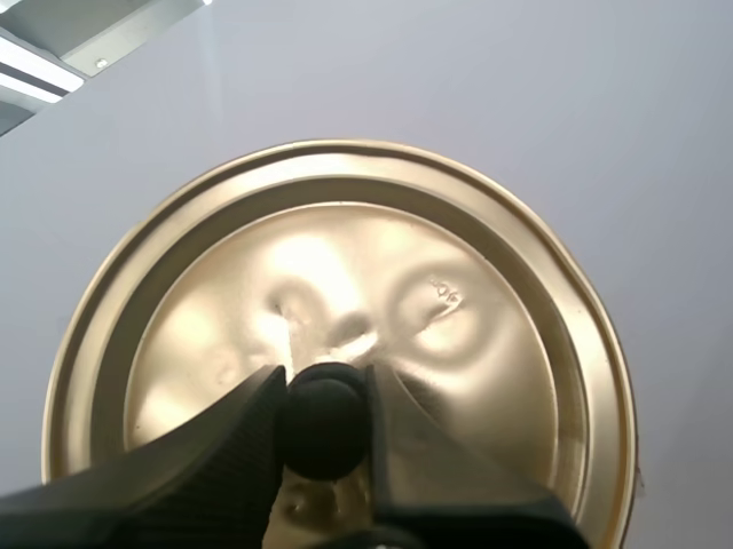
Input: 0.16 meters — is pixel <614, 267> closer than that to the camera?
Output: No.
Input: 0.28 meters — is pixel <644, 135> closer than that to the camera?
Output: No.
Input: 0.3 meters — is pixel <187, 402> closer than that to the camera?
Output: Yes.
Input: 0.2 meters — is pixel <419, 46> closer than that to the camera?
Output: No.
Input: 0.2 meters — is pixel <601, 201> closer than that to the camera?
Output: No.
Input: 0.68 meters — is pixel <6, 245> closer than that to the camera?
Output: Yes.
